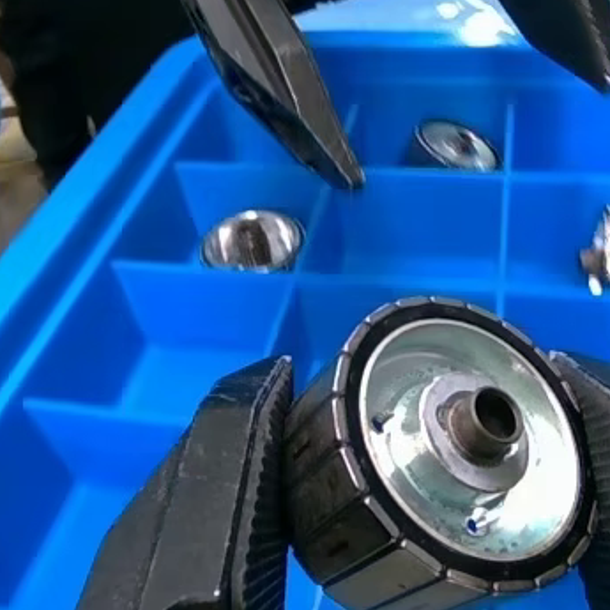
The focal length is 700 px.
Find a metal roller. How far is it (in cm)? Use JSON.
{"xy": [441, 495], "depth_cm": 7.5}
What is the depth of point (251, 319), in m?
0.194
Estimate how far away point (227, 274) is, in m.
0.186
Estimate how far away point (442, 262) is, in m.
0.226
